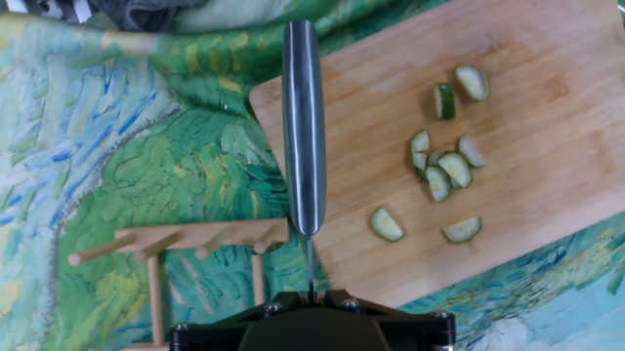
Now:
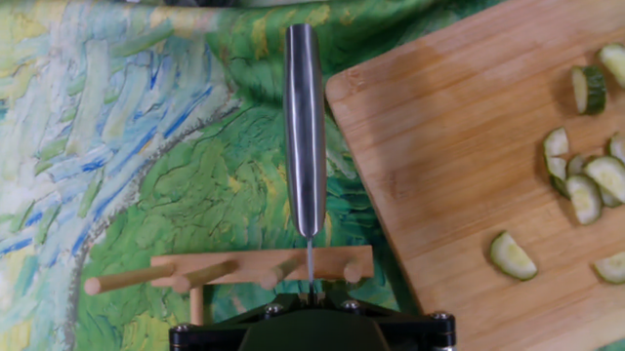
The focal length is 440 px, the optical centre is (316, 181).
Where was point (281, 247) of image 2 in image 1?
[219, 220]
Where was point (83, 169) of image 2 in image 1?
[53, 160]
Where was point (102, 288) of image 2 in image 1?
[81, 260]
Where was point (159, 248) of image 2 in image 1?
[121, 221]
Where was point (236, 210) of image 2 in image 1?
[182, 191]
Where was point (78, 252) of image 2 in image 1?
[55, 226]
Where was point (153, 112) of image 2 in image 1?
[109, 113]
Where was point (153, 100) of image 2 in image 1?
[108, 103]
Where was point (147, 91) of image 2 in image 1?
[102, 95]
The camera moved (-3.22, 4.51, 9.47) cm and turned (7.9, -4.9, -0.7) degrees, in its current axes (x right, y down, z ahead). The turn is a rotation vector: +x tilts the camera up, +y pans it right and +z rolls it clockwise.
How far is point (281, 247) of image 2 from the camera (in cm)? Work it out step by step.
In image 1: (219, 220)
Lens distortion: small
Corrected for the turn = (219, 220) rotated by (-7.9, 4.9, 0.7) degrees = (255, 280)
Disparity in y = 280 - 247 = 33 px
Pixels from centre = 280 - 181 = 99 px
Depth = (focal length × move down - pixels from centre × move ahead) / disparity = (440 × 4.51 - 99 × 9.47) / 33 = (1984.4 - 937.53) / 33 = 1046.87 / 33 = 31.7 cm
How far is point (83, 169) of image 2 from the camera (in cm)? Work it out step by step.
In image 1: (53, 160)
Lens distortion: small
Corrected for the turn = (53, 160) rotated by (-7.9, 4.9, 0.7) degrees = (101, 218)
Disparity in y = 218 - 169 = 49 px
Pixels from centre = 218 - 181 = 37 px
Depth = (focal length × move down - pixels from centre × move ahead) / disparity = (440 × 4.51 - 37 × 9.47) / 49 = (1984.4 - 350.39) / 49 = 1634.01 / 49 = 33.3 cm
